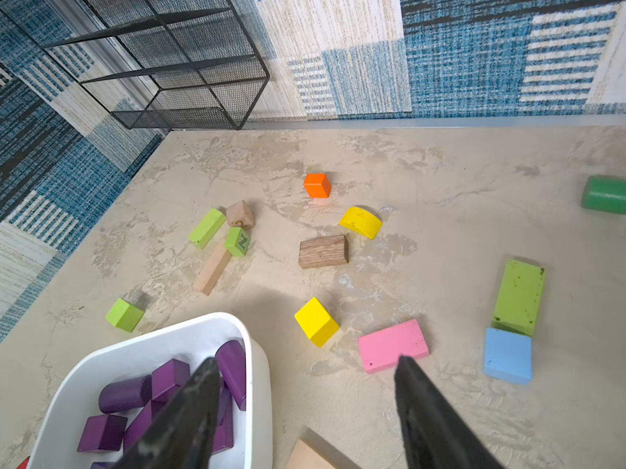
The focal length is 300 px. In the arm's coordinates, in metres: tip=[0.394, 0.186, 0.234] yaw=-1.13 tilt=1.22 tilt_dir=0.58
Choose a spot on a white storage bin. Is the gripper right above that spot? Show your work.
White storage bin: pixel (260, 386)
Where the gripper would land: (405, 451)
Offset right in the image ~ -0.117 m
Offset up in the image ~ 0.044 m
Image right, in the arm's axes = (cos(yaw), sin(yaw)) = (cos(-1.13), sin(-1.13)) = (0.427, -0.904)
Image up, in the arm's axes = (-sin(yaw), cos(yaw)) = (0.904, 0.427)
Move = offset right * image right + offset up * image up = -0.117 * (0.427, -0.904) + 0.044 * (0.904, 0.427) = (-0.010, 0.125) m
Target = tip + move = (0.394, 0.186) + (-0.010, 0.125) = (0.384, 0.311) m
Length of the move = sqrt((-0.010)**2 + 0.125**2) = 0.125 m
Lined up (within 0.02 m)? 0.125 >= 0.02, so no
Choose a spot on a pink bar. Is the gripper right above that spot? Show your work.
Pink bar: pixel (392, 344)
Where the gripper would land: (405, 451)
Offset right in the image ~ 0.005 m (measured parallel to the ground, though from here the point appears left of the landing spot)
Offset up in the image ~ 0.075 m
Image right, in the arm's axes = (cos(yaw), sin(yaw)) = (cos(-1.13), sin(-1.13)) = (0.427, -0.904)
Image up, in the arm's axes = (-sin(yaw), cos(yaw)) = (0.904, 0.427)
Move = offset right * image right + offset up * image up = 0.005 * (0.427, -0.904) + 0.075 * (0.904, 0.427) = (0.070, 0.028) m
Target = tip + move = (0.394, 0.186) + (0.070, 0.028) = (0.464, 0.214) m
Length of the move = sqrt(0.070**2 + 0.028**2) = 0.075 m
Lined up (within 0.02 m)? 0.075 >= 0.02, so no
